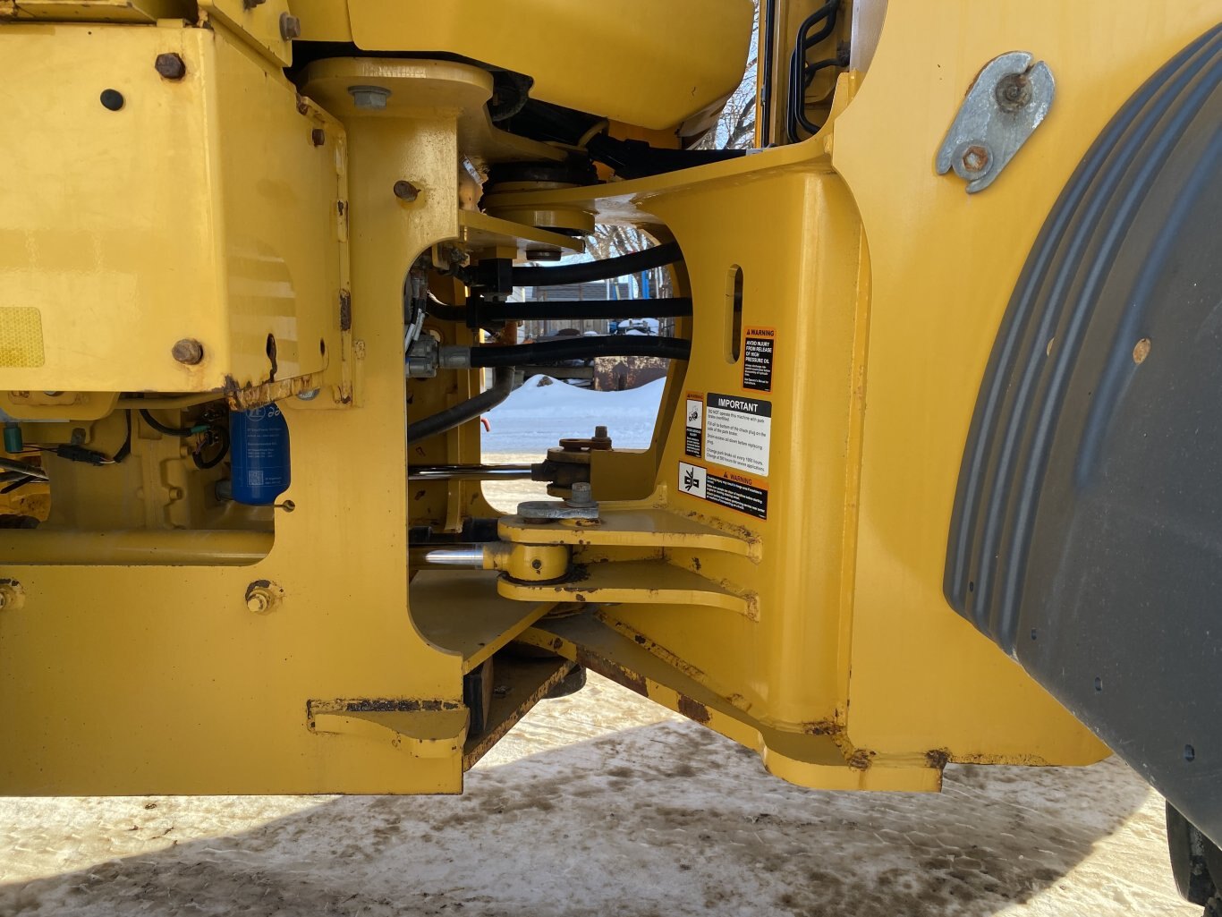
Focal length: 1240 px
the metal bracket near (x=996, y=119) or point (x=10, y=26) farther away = metal bracket near (x=996, y=119)
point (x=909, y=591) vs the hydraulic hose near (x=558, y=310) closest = point (x=909, y=591)
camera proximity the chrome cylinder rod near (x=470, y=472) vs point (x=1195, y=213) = point (x=1195, y=213)
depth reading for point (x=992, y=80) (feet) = 5.3
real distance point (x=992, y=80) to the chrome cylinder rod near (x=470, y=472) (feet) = 4.6
